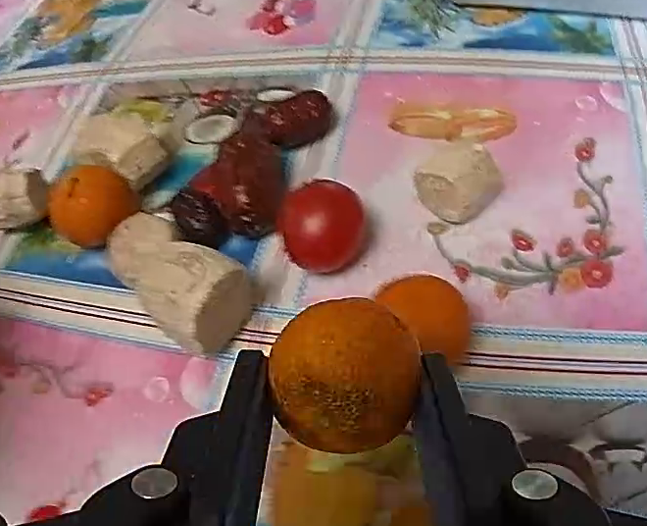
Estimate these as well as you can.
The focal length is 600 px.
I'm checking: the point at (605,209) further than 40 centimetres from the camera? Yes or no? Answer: no
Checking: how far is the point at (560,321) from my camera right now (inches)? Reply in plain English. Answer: From the viewpoint of this photo, the point at (560,321) is 7.3 inches away.
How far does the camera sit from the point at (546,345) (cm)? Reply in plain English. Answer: The point at (546,345) appears at a camera distance of 18.2 centimetres.
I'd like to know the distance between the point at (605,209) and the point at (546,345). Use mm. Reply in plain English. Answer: The Euclidean distance from the point at (605,209) to the point at (546,345) measures 62 millimetres.
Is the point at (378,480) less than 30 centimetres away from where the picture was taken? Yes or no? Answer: yes
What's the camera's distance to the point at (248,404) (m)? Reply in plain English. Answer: Along the camera's viewing axis, the point at (248,404) is 0.102 metres out.
